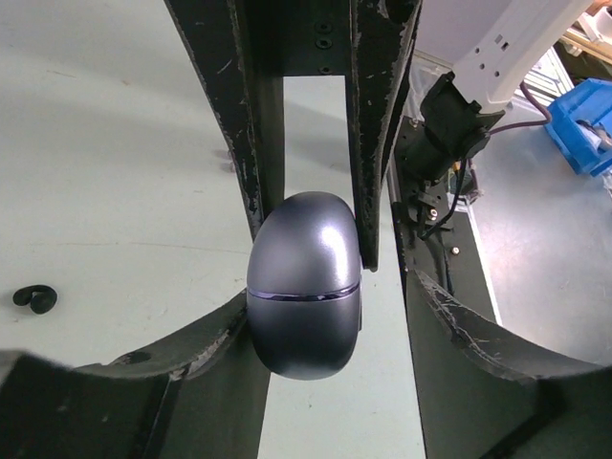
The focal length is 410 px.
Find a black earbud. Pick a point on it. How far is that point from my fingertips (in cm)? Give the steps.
Where the fingertips would meet: pixel (343, 282), depth ≈ 14.9 cm
Black earbud: pixel (36, 295), depth ≈ 30.9 cm
Ahead = object depth − fingertip depth = 30.9 − 14.9 = 16.0 cm
Right of the fingertips ≈ -23.5 cm
Down from the fingertips ≈ 3.1 cm
Straight-line distance = √(ahead² + right² + down²) = √(16.0² + (-23.5)² + 3.1²) = 28.6 cm
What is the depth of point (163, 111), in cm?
46.0
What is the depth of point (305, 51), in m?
0.148
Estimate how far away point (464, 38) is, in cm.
75.9
